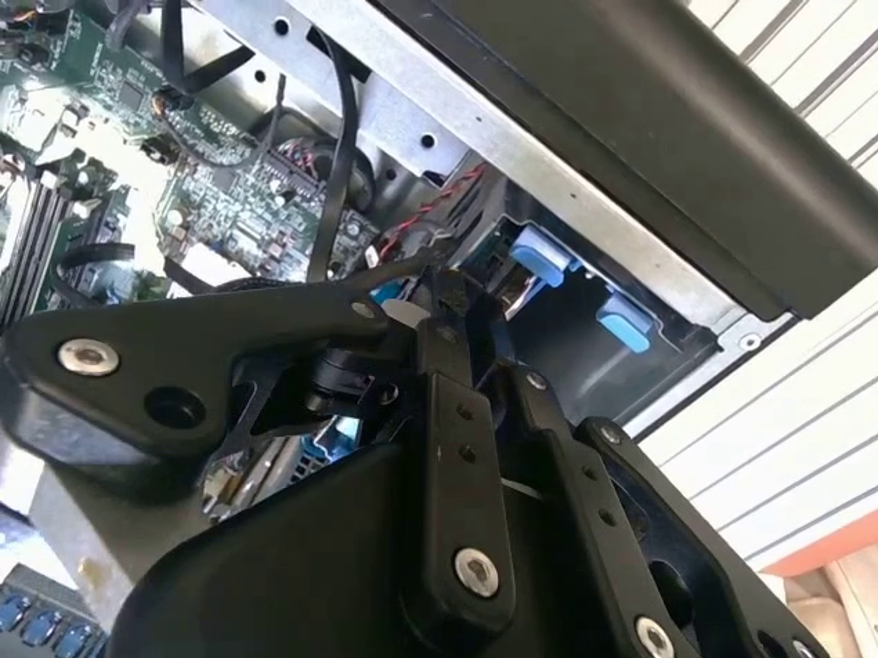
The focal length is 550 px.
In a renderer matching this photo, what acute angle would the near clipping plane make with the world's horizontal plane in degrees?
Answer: 29 deg
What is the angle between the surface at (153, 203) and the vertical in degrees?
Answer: 87 deg
